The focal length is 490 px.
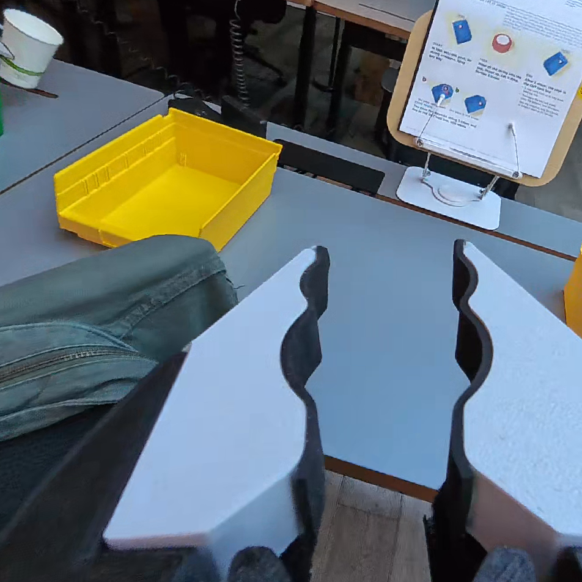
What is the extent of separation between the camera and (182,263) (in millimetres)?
346

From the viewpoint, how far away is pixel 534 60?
792 mm

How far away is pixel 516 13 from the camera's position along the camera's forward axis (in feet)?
2.564

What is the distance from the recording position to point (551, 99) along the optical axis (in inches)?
31.51

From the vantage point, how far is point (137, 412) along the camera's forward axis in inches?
3.47

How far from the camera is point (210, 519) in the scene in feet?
0.225

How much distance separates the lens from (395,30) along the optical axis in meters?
1.904

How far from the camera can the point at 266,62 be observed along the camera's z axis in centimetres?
318.5

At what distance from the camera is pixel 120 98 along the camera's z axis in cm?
118.6
